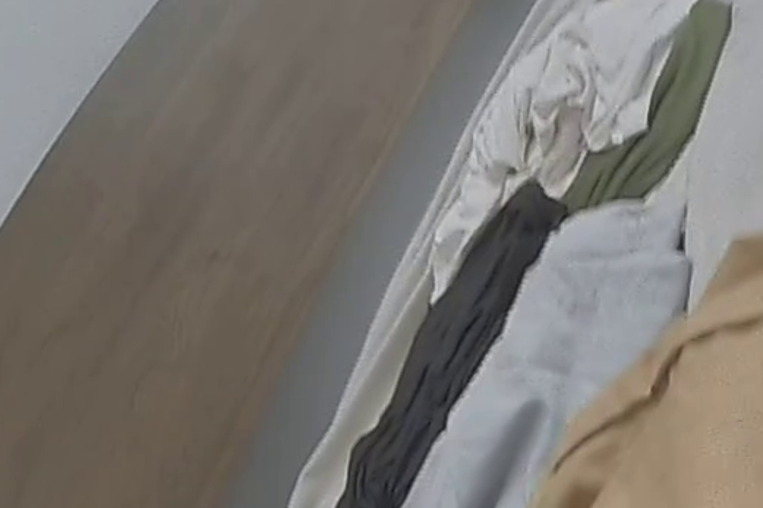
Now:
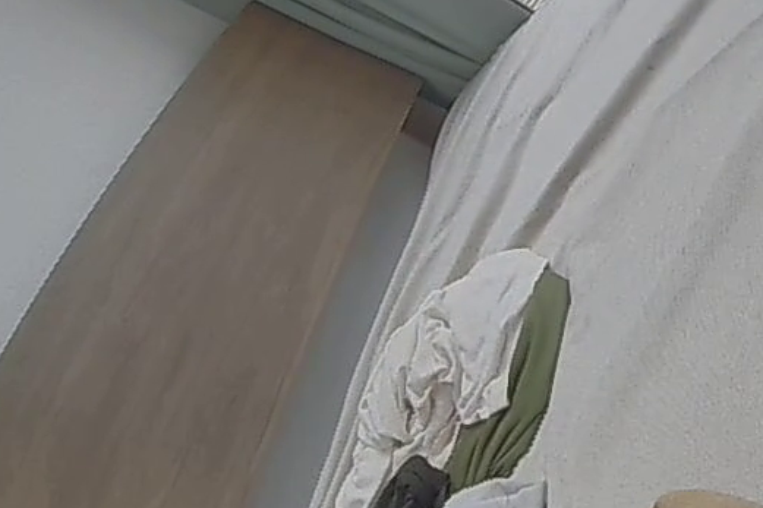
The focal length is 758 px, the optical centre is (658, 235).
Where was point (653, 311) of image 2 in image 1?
out of view
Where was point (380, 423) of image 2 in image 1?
[495, 149]
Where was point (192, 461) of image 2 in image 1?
[290, 196]
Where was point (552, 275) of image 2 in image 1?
[711, 1]
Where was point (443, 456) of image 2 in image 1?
[562, 185]
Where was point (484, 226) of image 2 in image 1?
out of view
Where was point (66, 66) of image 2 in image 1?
out of view
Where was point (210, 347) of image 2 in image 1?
[321, 83]
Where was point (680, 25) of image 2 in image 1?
out of view
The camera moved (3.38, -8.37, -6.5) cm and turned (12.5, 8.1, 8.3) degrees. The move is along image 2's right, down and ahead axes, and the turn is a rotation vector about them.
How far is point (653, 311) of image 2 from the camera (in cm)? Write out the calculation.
Match in image 1: out of view, so can't triangulate
Estimated depth ~ 48.7 cm
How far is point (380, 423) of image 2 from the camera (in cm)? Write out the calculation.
Match in image 1: (495, 149)
Lens distortion: too large to triangulate
Estimated depth ~ 67.1 cm
